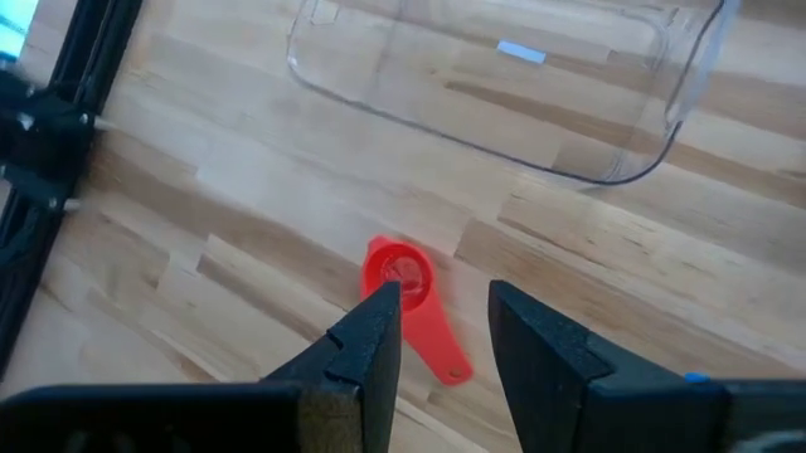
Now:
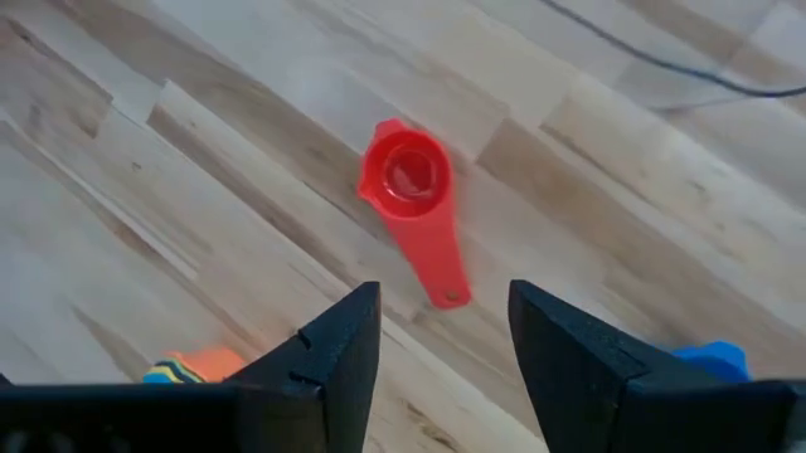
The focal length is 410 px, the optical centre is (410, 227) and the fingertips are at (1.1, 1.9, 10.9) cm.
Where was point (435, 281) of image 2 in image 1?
[439, 362]
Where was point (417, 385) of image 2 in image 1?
out of view
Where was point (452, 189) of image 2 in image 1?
[437, 281]
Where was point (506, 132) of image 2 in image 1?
[473, 229]
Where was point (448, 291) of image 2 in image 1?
[452, 369]
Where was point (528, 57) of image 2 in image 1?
[477, 170]
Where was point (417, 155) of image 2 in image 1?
[406, 261]
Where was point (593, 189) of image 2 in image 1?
[552, 261]
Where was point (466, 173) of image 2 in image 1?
[448, 267]
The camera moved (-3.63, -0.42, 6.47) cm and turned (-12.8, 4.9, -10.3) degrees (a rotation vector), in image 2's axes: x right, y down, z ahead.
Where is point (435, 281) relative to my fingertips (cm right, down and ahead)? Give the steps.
In image 1: (439, 362)
Lens distortion: small
Corrected for the turn = (439, 362) rotated by (12.8, -4.9, 10.3) degrees = (388, 266)
Disparity in x = 388 - 435 = -47 px
Pixels from centre = 388 - 410 = -22 px
Depth = (focal length × move right - pixels from centre × move ahead) / disparity = (410 × (-3.63) - (-22) × 6.47) / (-47) = (-1488.3 - (-142.34)) / (-47) = -1345.96 / (-47) = 28.6 cm
Right of the camera = (x - centre x) × depth / focal length = (435 - 410) × 28.6 / 410 = 1.7 cm
Down from the camera = (y - centre y) × depth / focal length = (281 - 227) × 28.6 / 410 = 3.8 cm
From the fingertips = (right, down, depth) - fingertips = (1.7, 3.8, 28.6) - (1.1, 1.9, 10.9) = (0.6, 1.9, 17.7) cm
Would closing now pinch that exact spot? no
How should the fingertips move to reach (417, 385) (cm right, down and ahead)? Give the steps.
In image 1: out of view, so can't triangulate
Depth by eye ≈ 31.3 cm
Right of the camera = (x - centre x) × depth / focal length = (417 - 410) × 31.3 / 410 = 0.5 cm
Down from the camera = (y - centre y) × depth / focal length = (385 - 227) × 31.3 / 410 = 12.1 cm
From the fingertips = (right, down, depth) - fingertips = (0.5, 12.1, 31.3) - (1.1, 1.9, 10.9) = (-0.6, 10.2, 20.4) cm
Would closing now pinch that exact spot? no
